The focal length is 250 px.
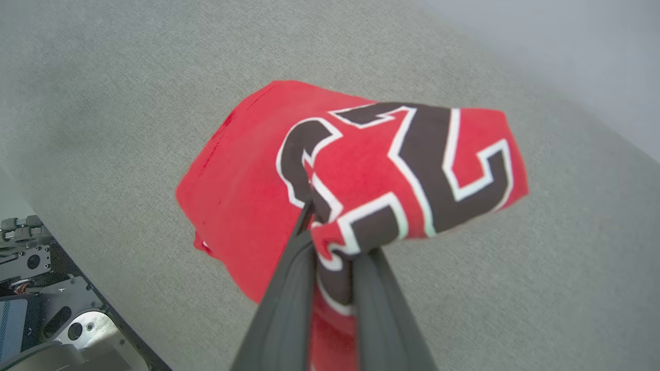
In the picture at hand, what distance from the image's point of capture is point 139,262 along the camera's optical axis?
231mm

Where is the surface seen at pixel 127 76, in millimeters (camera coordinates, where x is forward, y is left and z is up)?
(276, 227, 117)

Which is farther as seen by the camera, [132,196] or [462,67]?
[462,67]

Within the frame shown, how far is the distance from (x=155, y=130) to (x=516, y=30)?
22.42 inches

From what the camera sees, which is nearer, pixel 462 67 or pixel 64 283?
pixel 64 283

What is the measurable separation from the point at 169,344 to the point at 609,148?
515 mm

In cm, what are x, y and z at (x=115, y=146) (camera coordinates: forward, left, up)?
(25.6, 22.1, 3.6)

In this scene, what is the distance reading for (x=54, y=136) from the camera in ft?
0.859

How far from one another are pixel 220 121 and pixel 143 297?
0.182 metres

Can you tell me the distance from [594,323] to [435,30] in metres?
0.365

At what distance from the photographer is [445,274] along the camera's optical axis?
22.3cm

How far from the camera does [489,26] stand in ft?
1.449

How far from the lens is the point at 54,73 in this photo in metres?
0.281

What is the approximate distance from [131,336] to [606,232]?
47.4 cm

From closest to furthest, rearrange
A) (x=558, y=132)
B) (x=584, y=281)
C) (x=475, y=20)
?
(x=584, y=281) < (x=558, y=132) < (x=475, y=20)

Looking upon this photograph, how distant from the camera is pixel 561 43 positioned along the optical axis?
39.1cm

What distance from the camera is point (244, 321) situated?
0.215m

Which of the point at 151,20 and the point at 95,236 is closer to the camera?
the point at 95,236

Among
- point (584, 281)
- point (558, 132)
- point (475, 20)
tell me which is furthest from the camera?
point (475, 20)

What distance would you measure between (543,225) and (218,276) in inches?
12.36

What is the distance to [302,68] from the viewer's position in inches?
11.11

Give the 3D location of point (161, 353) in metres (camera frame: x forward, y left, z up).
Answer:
(0.214, 0.148, -0.154)

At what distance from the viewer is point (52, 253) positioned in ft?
0.779
